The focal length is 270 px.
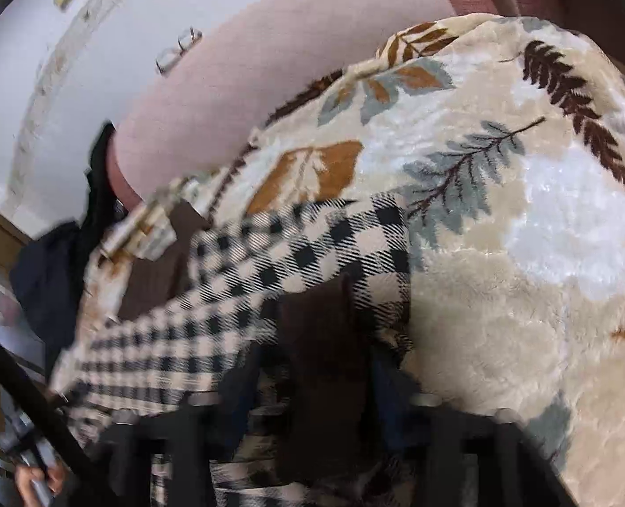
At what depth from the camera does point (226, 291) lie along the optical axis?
0.592ft

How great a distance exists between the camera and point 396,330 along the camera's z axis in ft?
0.378

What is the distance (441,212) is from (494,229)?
3.6 centimetres

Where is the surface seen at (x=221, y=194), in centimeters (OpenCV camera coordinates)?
(-11.7, -7.8, 33.5)

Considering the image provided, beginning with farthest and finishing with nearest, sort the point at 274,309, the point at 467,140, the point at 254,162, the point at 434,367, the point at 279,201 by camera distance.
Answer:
the point at 254,162 > the point at 279,201 > the point at 467,140 > the point at 274,309 > the point at 434,367

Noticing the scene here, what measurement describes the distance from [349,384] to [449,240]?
9.4cm

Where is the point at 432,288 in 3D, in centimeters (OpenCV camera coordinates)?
(6.3, 1.7, 13.3)

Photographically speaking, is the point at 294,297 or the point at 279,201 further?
the point at 279,201

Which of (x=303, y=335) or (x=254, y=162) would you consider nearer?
(x=303, y=335)

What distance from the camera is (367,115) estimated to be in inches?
10.13

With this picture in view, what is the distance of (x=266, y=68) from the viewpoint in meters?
0.319

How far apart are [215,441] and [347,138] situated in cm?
26.0

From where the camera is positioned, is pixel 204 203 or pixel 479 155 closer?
pixel 479 155

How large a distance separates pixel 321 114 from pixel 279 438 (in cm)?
32.4

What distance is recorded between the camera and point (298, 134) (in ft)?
1.024

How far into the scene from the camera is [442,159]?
169mm

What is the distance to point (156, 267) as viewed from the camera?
0.279 m

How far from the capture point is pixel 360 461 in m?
0.086

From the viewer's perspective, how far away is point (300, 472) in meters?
0.089

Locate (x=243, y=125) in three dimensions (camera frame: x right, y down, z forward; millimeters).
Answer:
(-104, -197, 373)

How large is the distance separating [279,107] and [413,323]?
34.7cm

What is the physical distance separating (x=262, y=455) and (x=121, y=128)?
2.011 feet

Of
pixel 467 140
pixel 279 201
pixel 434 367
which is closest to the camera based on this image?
pixel 434 367
